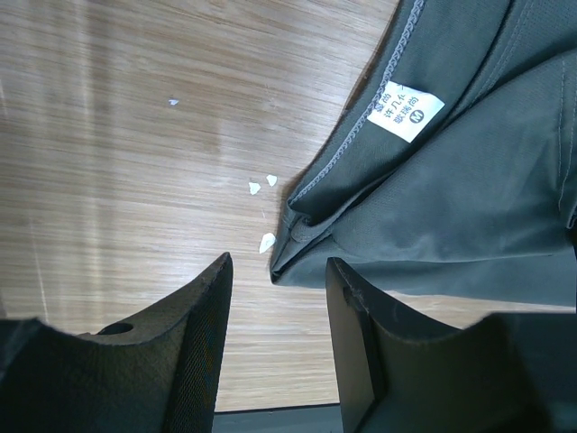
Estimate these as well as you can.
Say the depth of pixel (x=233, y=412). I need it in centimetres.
35.2 centimetres from the camera.
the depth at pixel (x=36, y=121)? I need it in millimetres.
Estimated at 148 millimetres.
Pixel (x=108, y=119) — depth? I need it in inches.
About 6.1 inches.
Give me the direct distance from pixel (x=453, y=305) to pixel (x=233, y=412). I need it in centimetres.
About 23.6 centimetres, straight-line.
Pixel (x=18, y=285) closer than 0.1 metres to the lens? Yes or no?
no
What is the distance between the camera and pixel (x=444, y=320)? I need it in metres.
It's about 0.327 metres away.
